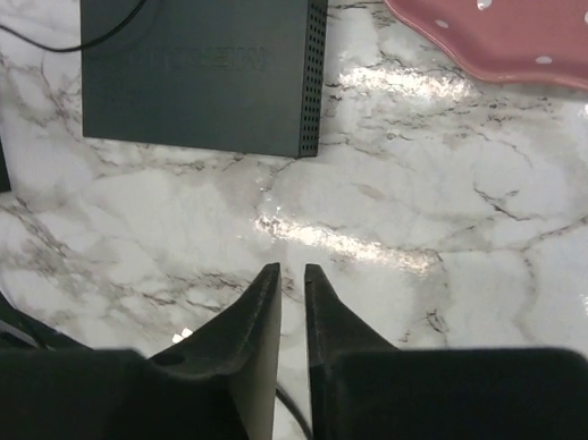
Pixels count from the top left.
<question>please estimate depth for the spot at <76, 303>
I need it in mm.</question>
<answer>Roughly 366mm</answer>
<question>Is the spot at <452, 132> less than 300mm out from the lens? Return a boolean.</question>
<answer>True</answer>
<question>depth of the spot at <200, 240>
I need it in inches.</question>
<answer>Roughly 11.7in</answer>
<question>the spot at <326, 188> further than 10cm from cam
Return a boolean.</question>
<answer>True</answer>
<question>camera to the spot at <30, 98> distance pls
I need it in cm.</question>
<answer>Roughly 35.1cm</answer>
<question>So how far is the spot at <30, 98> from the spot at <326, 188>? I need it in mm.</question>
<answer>Roughly 257mm</answer>
